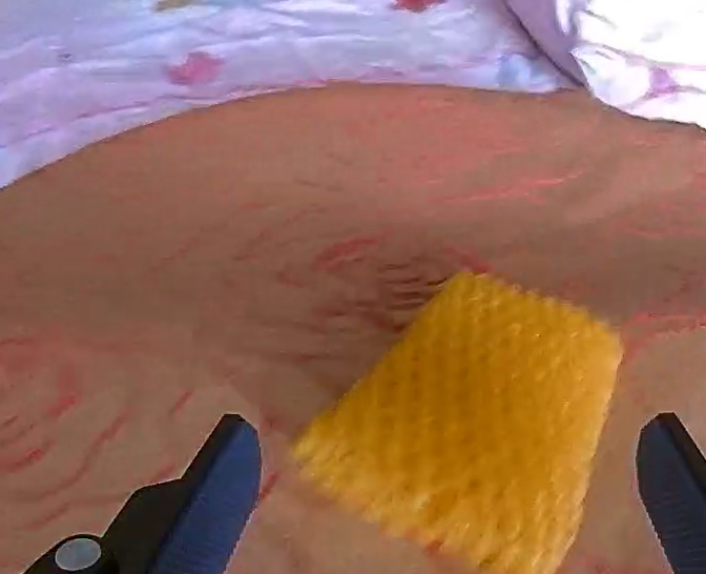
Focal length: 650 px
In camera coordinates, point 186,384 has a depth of 7 inches.
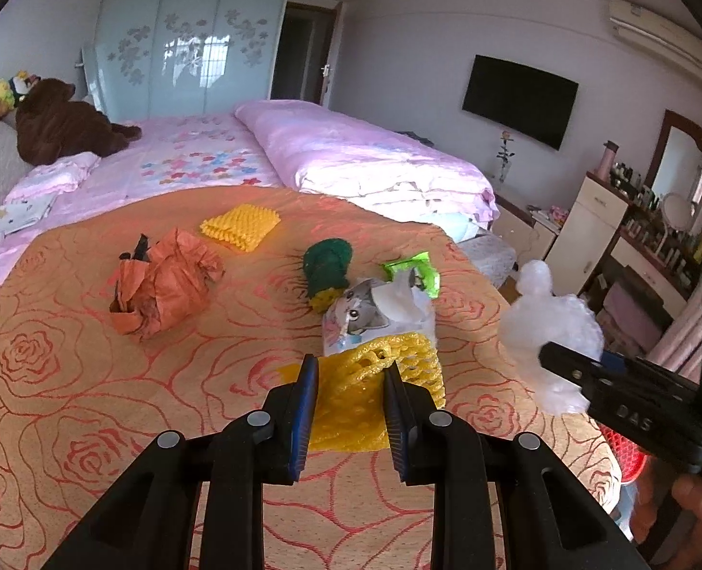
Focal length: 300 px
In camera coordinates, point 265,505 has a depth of 5 inches.
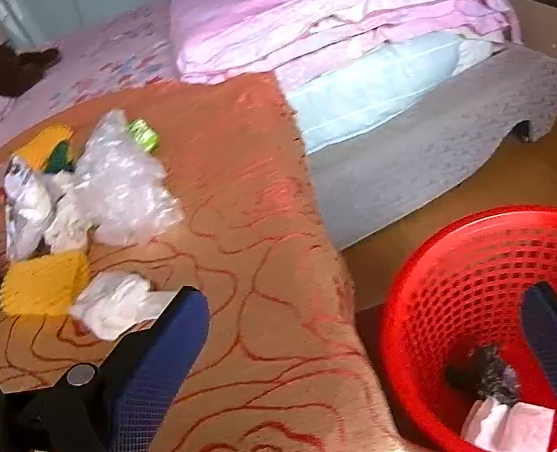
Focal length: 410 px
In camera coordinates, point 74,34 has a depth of 86 inches.
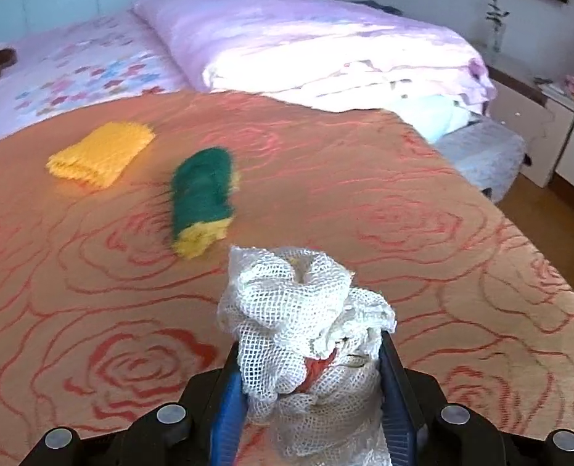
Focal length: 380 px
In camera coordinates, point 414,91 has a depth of 34 inches.
